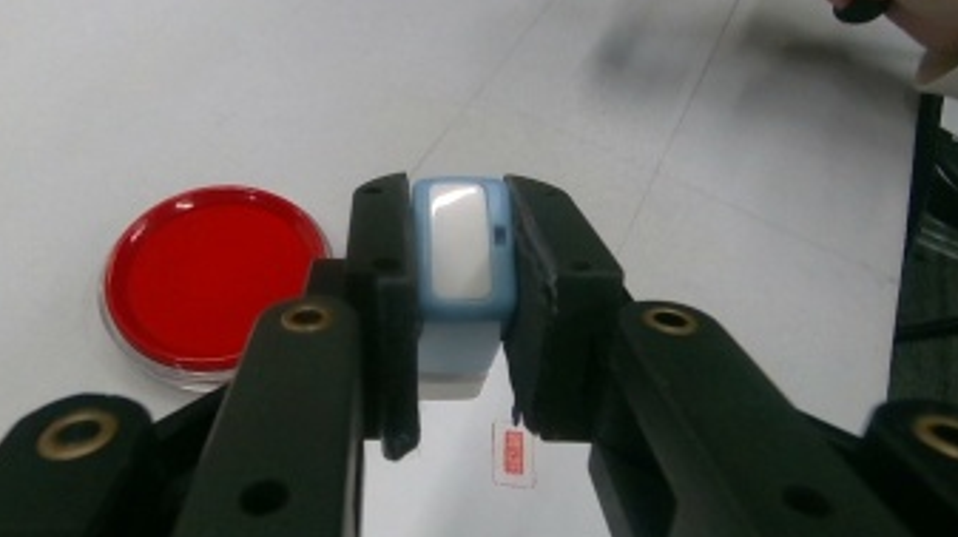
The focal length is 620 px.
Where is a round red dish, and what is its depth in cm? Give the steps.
Location: (214, 257)
Edge pixels: (135, 351), (270, 194)
Size in pixels = √((270 - 135)² + (351 - 194)²) = 207 px
True size ≈ 7.5 cm
Depth = focal length × true size / size in pixels = 620 × 7.5 / 207 = 22.5 cm
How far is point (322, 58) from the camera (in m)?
0.303
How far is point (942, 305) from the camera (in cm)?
123.2
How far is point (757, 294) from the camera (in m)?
0.247
